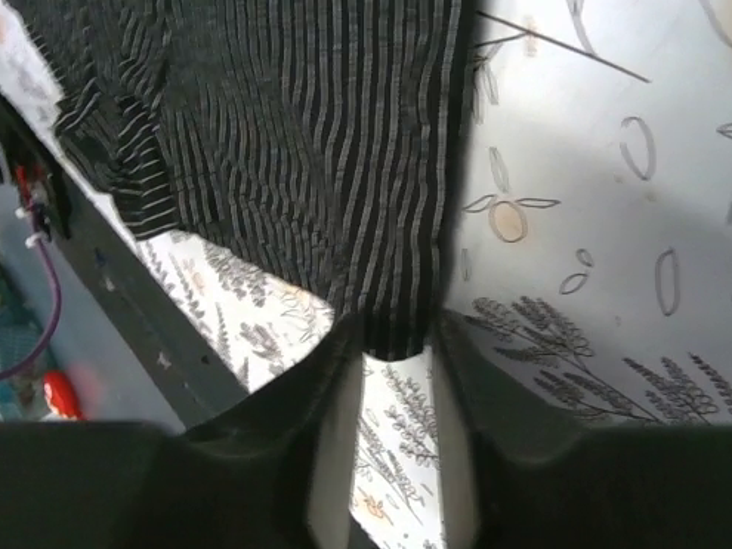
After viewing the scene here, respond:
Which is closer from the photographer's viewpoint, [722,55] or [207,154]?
[722,55]

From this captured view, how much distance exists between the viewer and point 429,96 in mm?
120

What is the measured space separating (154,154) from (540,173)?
0.17 metres

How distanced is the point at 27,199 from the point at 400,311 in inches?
17.31

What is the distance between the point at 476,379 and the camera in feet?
0.32

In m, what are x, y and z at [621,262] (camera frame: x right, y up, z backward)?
(0.048, 0.002, -0.105)

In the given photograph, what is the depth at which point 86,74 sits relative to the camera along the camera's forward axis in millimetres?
259

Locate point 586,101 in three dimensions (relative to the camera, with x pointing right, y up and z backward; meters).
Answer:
(0.039, 0.030, -0.098)

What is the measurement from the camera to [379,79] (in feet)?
0.42

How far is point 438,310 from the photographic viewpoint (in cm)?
14.4

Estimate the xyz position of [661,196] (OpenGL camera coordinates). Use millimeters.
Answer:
(50, 13, -95)

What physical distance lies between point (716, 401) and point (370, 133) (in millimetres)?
90

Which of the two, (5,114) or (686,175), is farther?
(5,114)

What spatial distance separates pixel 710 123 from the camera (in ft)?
0.28

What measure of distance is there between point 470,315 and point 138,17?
0.16 metres

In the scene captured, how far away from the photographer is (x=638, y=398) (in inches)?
4.50

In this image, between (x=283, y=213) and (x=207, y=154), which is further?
(x=207, y=154)

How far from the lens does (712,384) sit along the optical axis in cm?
10.1

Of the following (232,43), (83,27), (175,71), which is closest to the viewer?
(232,43)

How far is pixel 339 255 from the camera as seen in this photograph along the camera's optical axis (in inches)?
6.25

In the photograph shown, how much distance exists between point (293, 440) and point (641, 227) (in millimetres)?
70

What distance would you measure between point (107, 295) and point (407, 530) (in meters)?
0.30

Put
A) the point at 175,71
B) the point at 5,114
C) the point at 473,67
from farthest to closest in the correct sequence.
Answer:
the point at 5,114
the point at 175,71
the point at 473,67
